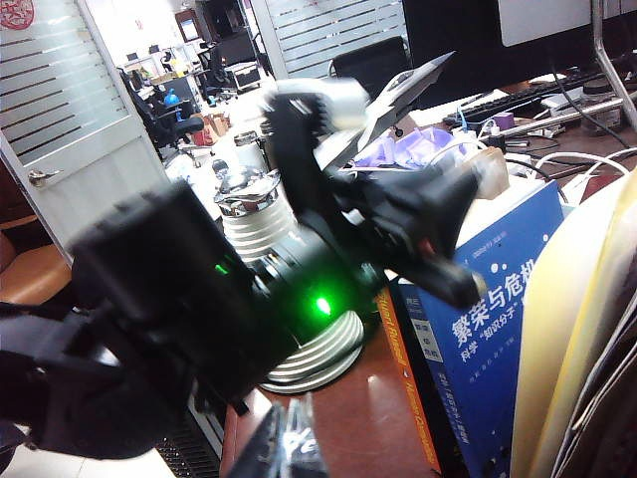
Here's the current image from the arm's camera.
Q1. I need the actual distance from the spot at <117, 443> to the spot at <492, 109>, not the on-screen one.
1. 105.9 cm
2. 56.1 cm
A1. 1. 105.9 cm

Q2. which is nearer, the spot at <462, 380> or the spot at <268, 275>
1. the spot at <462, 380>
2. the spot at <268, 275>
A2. 2. the spot at <268, 275>

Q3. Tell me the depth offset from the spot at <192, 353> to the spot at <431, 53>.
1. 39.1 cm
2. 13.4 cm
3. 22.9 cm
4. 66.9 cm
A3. 4. 66.9 cm

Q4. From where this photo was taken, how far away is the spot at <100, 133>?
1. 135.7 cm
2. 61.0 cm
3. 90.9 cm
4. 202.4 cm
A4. 4. 202.4 cm

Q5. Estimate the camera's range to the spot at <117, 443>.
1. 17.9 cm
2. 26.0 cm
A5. 2. 26.0 cm

